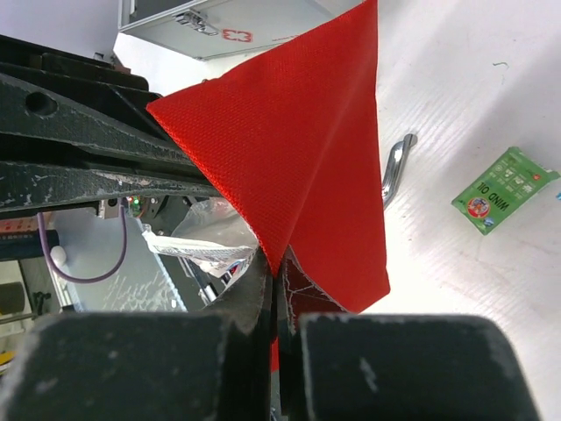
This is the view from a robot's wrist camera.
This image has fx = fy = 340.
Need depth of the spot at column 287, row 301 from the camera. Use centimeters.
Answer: 8.5
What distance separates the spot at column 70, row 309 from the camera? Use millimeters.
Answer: 830
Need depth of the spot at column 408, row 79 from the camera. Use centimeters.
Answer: 29.8
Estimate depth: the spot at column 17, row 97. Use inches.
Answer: 4.3
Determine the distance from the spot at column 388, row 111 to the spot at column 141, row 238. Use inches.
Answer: 18.5
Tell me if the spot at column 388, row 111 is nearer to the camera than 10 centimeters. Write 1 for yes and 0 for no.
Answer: 0
